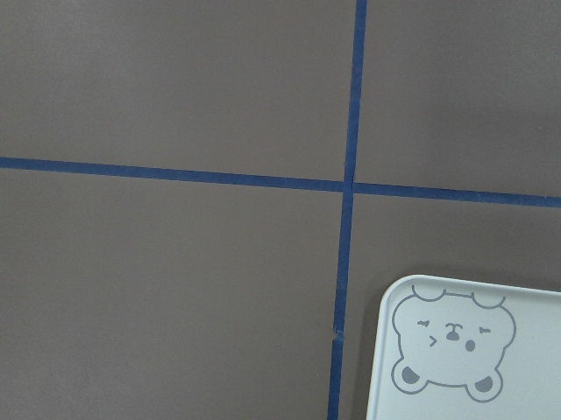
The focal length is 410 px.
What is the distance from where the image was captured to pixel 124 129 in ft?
1.247

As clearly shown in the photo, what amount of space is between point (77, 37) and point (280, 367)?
1.188 feet

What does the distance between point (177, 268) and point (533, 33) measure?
0.399m

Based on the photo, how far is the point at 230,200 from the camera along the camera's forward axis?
0.379 metres

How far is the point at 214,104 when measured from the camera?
0.380 meters

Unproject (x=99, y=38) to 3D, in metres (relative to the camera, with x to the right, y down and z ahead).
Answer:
(-0.170, -0.163, 0.381)

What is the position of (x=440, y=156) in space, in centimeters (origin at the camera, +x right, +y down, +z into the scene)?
(14.8, -5.2, 37.9)

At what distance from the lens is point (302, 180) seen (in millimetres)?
379

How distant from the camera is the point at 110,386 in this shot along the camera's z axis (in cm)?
37.7

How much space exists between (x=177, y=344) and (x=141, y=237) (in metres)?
0.105

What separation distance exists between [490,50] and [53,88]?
41.1 cm

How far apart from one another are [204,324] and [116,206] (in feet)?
0.451

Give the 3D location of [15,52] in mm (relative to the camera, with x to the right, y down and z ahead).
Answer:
(-250, -151, 381)

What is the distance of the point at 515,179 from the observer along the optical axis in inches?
14.91

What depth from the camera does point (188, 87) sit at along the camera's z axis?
0.380 metres

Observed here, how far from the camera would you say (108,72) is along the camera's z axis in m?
0.380

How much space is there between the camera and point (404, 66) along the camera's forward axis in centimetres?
38.0

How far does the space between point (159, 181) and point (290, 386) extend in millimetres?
226
